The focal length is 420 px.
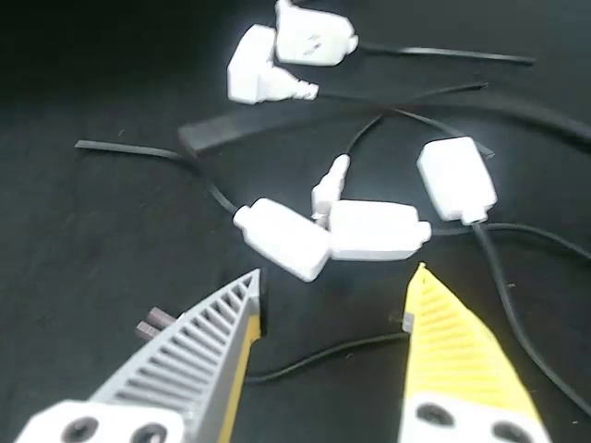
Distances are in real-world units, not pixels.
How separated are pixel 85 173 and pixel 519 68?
0.327 meters

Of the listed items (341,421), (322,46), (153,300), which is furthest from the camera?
(322,46)

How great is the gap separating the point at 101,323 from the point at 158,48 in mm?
209

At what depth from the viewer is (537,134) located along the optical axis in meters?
0.299

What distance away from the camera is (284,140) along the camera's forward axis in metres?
0.289

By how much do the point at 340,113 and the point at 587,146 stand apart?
176mm

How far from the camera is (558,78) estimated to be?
0.324 metres

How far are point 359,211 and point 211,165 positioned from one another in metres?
0.103

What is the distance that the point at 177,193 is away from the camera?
267 mm

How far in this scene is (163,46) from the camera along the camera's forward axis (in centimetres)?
32.4

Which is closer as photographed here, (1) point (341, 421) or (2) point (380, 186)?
(1) point (341, 421)

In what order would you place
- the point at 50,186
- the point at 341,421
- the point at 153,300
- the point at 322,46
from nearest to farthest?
the point at 341,421
the point at 153,300
the point at 50,186
the point at 322,46

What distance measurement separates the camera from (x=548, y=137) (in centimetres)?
29.8

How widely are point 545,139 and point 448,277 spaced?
134 millimetres

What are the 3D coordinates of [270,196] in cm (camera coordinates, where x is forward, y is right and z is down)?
(26.9, -1.0, -1.3)

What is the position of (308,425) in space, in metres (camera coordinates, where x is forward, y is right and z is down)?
(0.212, 0.012, 0.105)

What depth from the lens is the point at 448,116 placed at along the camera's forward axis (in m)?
0.303

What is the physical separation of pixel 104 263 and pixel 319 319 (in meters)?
0.128

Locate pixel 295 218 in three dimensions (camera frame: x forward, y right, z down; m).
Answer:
(0.234, 0.005, 0.001)

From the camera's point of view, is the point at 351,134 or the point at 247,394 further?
the point at 351,134

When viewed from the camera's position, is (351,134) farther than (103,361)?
Yes

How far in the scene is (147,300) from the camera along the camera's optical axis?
0.777ft

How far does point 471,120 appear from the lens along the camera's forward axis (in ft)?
0.992
